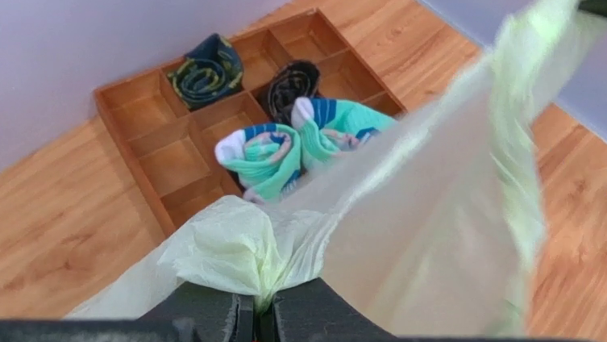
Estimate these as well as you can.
pixel (430, 22) depth estimate (cm): 86.8
pixel (72, 156) depth estimate (cm): 63.1
pixel (235, 268) camera depth (cm): 10.0
pixel (218, 45) depth (cm): 67.2
